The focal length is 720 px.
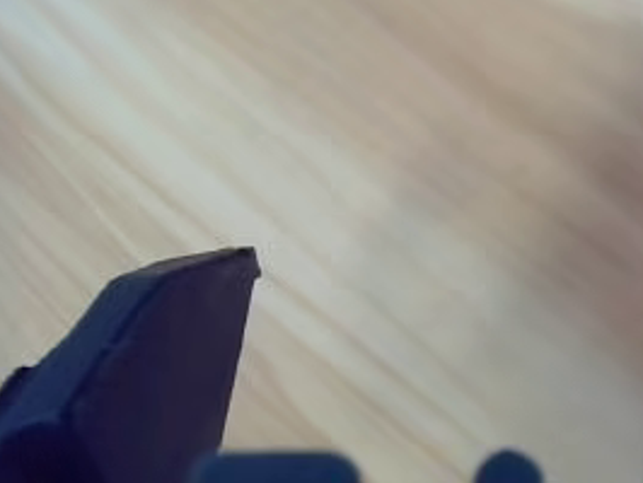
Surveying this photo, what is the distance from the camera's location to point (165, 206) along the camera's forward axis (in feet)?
0.80

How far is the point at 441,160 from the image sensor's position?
0.20 meters

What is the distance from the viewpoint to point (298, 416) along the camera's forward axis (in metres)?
0.21

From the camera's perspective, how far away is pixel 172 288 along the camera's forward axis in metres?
0.10

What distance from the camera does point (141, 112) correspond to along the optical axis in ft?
0.82

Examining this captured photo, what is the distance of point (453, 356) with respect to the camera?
0.19 meters

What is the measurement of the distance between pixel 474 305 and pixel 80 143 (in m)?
0.14

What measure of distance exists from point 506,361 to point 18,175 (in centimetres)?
17.9

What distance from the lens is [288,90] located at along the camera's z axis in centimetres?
22.6

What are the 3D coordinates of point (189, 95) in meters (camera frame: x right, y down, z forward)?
(-0.039, -0.045, 0.243)

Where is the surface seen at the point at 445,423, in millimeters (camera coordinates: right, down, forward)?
(33, 49, 190)

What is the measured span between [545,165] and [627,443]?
0.248ft

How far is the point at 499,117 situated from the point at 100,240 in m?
0.14

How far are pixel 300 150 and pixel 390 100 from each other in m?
0.03

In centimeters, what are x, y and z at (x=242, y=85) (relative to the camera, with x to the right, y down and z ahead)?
(-2.2, -4.7, 23.4)

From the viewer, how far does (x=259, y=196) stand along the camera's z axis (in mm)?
227

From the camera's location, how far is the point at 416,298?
7.80 inches

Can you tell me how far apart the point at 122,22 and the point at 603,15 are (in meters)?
0.16
